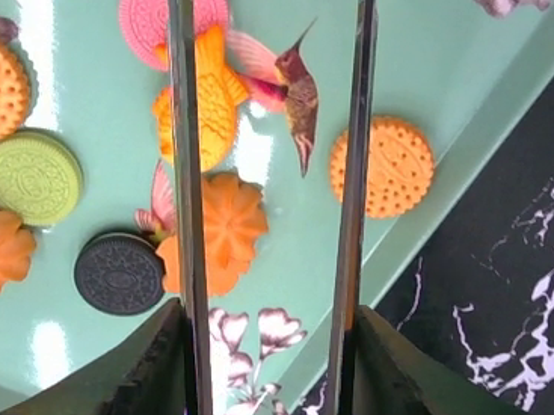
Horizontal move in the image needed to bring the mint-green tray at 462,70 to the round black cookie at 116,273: left.
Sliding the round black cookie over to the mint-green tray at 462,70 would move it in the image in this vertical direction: up.
